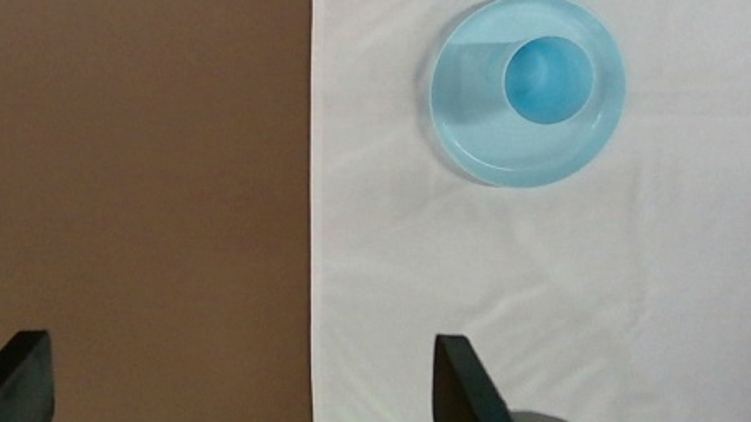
Operator: i need the depth for the blue plate at (474,138)
Robot: The camera is 629 mm from the blue plate at (474,138).
Operator: i need the depth for the blue cup at (546,81)
Robot: The camera is 606 mm from the blue cup at (546,81).
Operator: I'd like to know the width of the blue cup at (546,81).
Robot: Roughly 76 mm.
